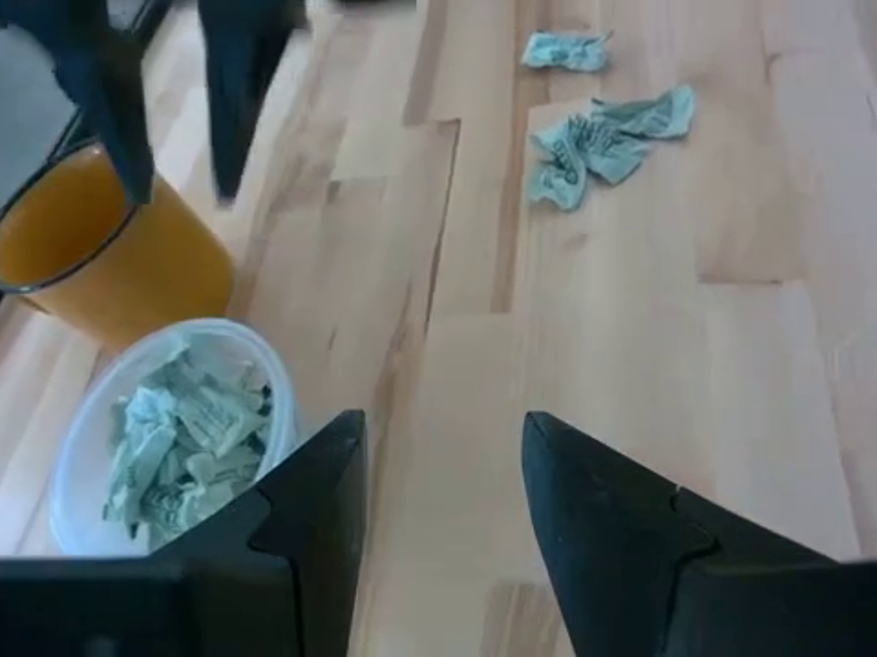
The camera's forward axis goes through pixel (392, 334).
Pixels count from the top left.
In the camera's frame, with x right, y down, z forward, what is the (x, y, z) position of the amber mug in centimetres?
(-14.0, -3.5, 30.1)
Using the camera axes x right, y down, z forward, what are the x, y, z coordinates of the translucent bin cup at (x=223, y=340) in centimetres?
(-7.0, 0.3, 24.4)
